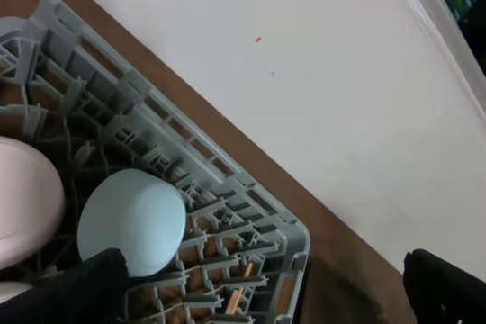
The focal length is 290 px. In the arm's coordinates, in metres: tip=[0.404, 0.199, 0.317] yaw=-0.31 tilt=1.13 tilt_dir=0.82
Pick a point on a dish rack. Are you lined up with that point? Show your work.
Dish rack: at (64, 98)
Going straight down, the gripper lands at: (58, 302)
Offset right in the picture ≈ -0.063 m (measured parallel to the ground, though from here the point appears right of the landing spot)
Offset up in the picture ≈ 0.214 m
Picture right, in the arm's axes = (cos(yaw), sin(yaw)) = (cos(-0.31), sin(-0.31)) = (0.952, -0.305)
Picture up, in the arm's axes = (-sin(yaw), cos(yaw)) = (0.305, 0.952)
Move = offset right × picture right + offset up × picture up = -0.063 × (0.952, -0.305) + 0.214 × (0.305, 0.952) = (0.005, 0.223) m
New position = tip + move = (0.404, 0.199) + (0.005, 0.223) = (0.409, 0.422) m
Distance to move = √(0.005² + 0.223²) = 0.223 m
Lined up (within 0.02 m)? 0.223 ≥ 0.02, so no
